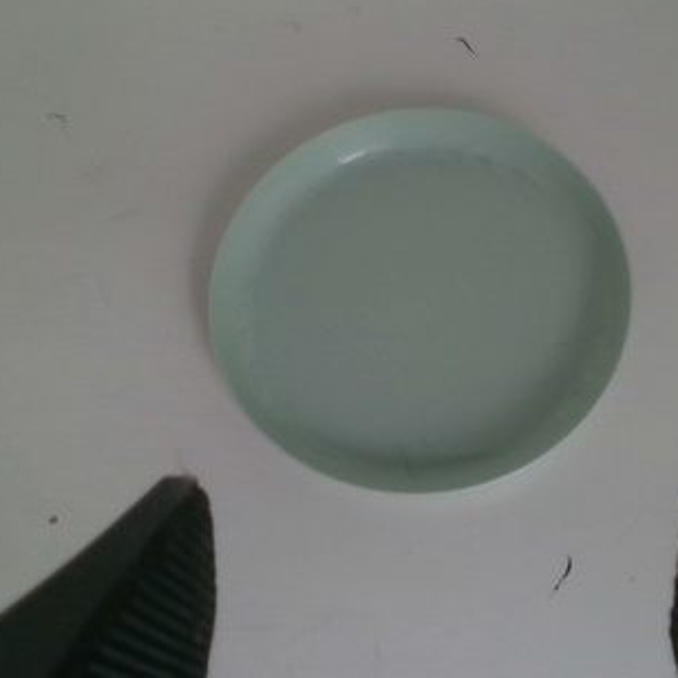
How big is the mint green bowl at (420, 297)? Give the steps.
Actual span ≈ 18.8 cm
Opposite edges: (208, 300), (628, 300)
Apparent span = 628 − 208 = 420 px
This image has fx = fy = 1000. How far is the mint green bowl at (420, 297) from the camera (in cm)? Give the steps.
Depth = focal length × actual span / apparent span = 1000 × 18.8 / 420 = 44.8 cm
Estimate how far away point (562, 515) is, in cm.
41.6
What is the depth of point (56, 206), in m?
0.504
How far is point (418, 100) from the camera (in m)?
0.510
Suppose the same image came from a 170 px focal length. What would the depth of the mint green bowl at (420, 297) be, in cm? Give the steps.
Depth = focal length × actual span / apparent span = 170 × 18.8 / 420 = 7.6 cm
